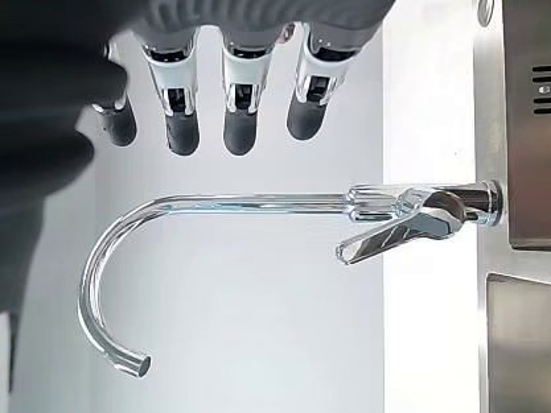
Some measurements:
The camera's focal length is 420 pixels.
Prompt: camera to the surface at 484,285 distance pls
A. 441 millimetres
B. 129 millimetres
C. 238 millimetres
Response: A. 441 millimetres

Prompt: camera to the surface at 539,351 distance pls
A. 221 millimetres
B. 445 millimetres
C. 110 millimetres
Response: B. 445 millimetres

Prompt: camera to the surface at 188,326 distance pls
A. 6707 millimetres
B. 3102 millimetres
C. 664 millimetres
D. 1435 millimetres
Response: D. 1435 millimetres

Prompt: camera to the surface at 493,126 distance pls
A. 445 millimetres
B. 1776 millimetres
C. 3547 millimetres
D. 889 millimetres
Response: A. 445 millimetres

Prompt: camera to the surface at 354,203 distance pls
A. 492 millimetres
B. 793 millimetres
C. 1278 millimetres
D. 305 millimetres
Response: A. 492 millimetres

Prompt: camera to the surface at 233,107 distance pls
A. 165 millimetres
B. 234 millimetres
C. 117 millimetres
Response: A. 165 millimetres

